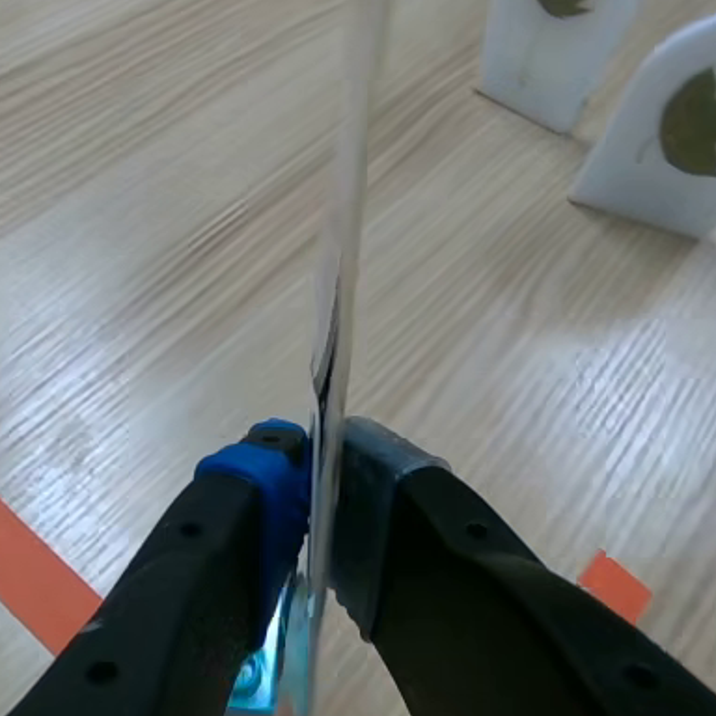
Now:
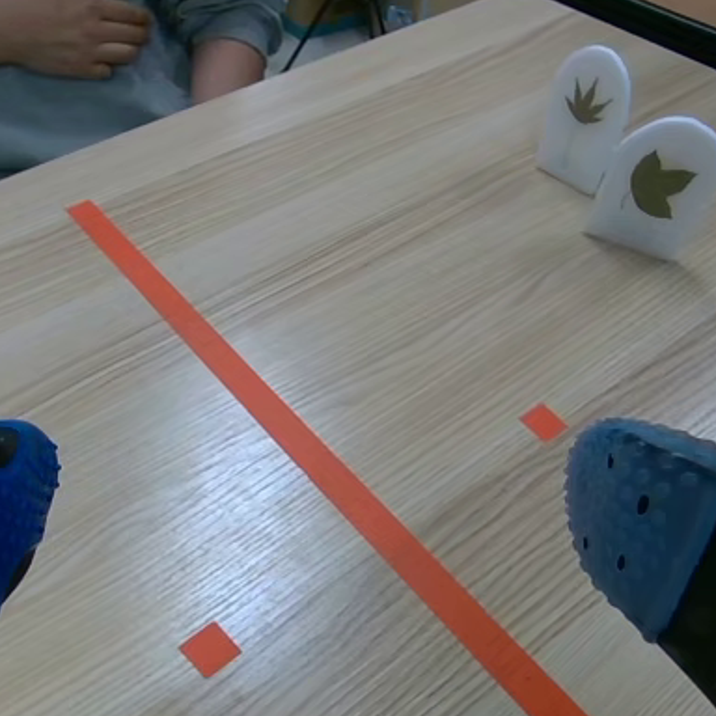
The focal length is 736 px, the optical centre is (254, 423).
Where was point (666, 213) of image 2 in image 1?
[711, 168]
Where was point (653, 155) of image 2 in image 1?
[706, 75]
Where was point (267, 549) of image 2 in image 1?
out of view
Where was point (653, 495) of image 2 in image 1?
on the gripper
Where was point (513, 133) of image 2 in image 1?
[426, 33]
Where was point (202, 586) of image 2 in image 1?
out of view
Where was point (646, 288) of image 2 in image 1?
[683, 291]
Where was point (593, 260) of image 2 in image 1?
[598, 248]
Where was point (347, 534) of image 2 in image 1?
out of view
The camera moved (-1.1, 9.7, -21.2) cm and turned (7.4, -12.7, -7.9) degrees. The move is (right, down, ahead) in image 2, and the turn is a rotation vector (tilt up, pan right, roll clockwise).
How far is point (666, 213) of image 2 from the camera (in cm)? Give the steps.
In image 1: (711, 168)
Lens distortion: small
Corrected for the turn = (711, 168) rotated by (-7.4, 12.7, 7.9) degrees = (987, 319)
Shift in x = 987 - 666 = 321 px
Pixels from centre = 987 - 254 = 733 px
Depth = (focal length · move right - pixels from centre · move ahead) / shift = (736 · (-1.1) - 733 · (-21.2)) / 321 = (-809.6 - (-15539.6)) / 321 = 14730 / 321 = 45.9 cm
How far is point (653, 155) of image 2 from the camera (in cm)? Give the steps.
In image 1: (706, 75)
Lens distortion: small
Corrected for the turn = (706, 75) rotated by (-7.4, 12.7, 7.9) degrees = (984, 216)
Shift in x = 984 - 653 = 331 px
Pixels from centre = 984 - 254 = 730 px
Depth = (focal length · move right - pixels from centre · move ahead) / shift = (736 · (-1.1) - 730 · (-21.2)) / 331 = (-809.6 - (-15476)) / 331 = 14666.4 / 331 = 44.3 cm
